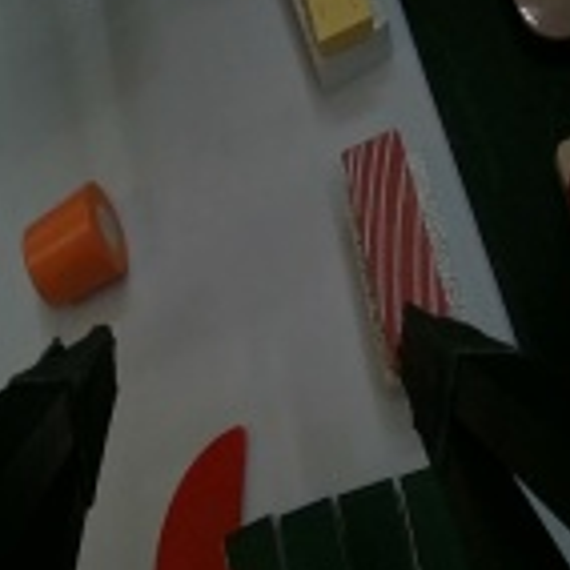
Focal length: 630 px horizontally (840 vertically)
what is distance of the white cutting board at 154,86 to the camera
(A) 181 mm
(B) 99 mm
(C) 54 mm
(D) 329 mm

(D)

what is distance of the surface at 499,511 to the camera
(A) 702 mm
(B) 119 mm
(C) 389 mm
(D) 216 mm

(B)

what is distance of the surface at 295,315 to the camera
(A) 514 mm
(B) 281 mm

(B)

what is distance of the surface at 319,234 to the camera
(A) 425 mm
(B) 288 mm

(B)

